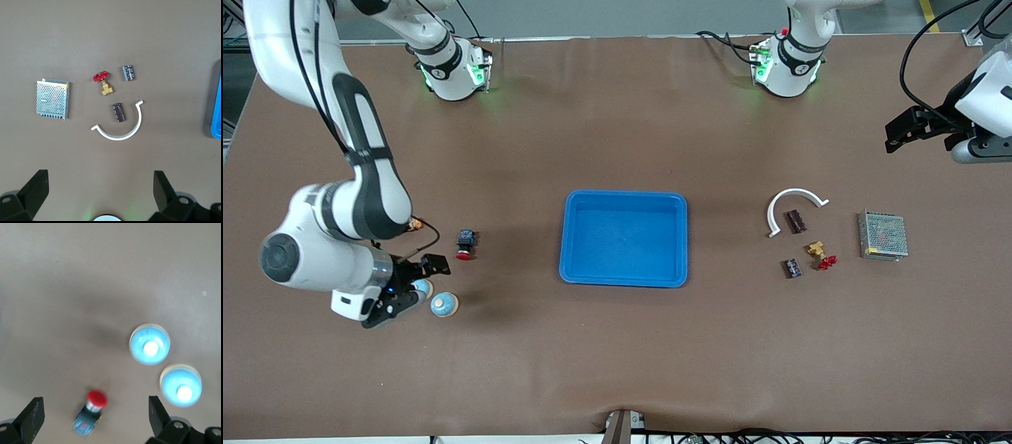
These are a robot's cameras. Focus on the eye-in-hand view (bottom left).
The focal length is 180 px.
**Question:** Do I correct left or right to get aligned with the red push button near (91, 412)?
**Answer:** left

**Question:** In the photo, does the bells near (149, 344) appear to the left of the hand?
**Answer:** no

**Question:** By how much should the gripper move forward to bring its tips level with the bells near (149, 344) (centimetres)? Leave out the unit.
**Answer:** 9.3

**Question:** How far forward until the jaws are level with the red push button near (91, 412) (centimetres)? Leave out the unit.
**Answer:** 13.5

